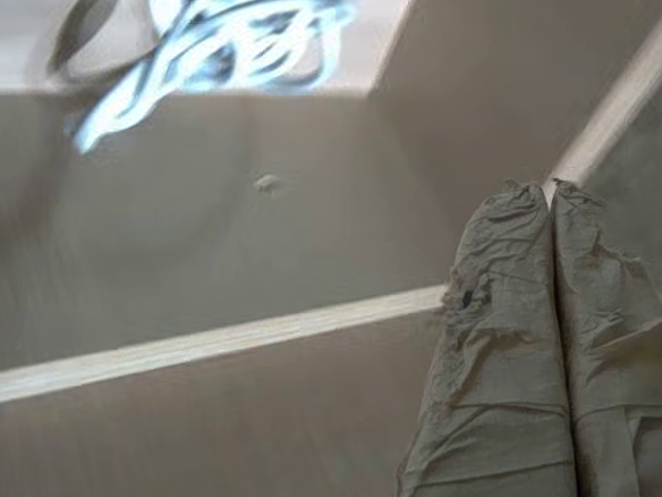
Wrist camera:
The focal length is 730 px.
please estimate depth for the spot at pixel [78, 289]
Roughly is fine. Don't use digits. twenty-seven centimetres
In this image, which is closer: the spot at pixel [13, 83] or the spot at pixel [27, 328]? the spot at pixel [27, 328]
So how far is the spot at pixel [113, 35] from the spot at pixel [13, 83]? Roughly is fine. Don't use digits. four centimetres
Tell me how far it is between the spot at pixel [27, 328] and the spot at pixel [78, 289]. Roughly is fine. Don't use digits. two centimetres
